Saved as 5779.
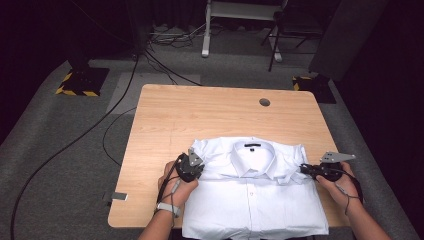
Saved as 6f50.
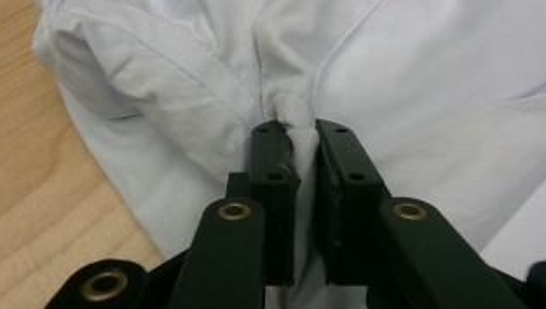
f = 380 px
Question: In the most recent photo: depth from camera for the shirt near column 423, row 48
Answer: 12.1 centimeters

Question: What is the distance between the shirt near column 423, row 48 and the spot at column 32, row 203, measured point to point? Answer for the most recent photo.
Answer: 13.1 centimeters

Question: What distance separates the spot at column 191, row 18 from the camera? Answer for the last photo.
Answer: 12.6 centimeters

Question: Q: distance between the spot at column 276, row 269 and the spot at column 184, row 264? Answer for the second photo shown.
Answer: 2.7 centimeters

